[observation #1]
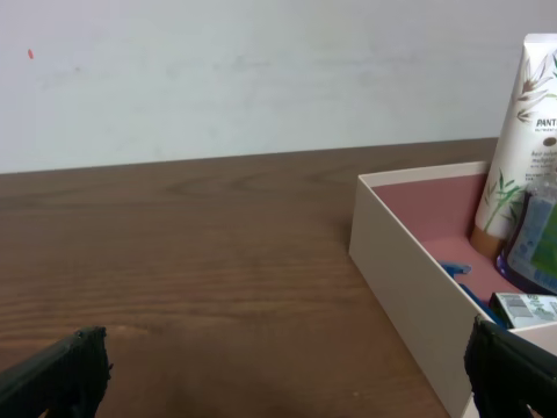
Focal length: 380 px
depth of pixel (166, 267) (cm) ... 38.4
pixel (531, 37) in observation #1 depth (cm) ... 29.4
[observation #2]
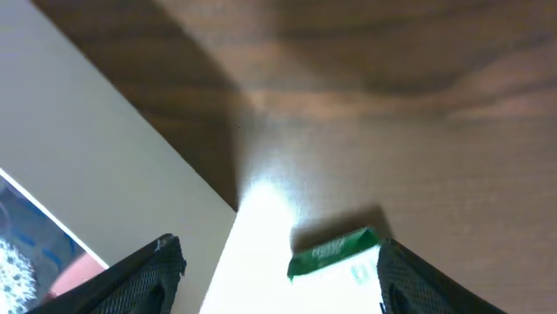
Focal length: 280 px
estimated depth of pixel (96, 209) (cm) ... 11.3
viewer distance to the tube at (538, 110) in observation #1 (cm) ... 31.3
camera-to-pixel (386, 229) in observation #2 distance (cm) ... 17.8
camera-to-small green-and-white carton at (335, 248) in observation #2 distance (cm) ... 16.5
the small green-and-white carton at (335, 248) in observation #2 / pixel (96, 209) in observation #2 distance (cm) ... 12.4
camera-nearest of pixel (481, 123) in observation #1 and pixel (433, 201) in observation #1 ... pixel (433, 201) in observation #1
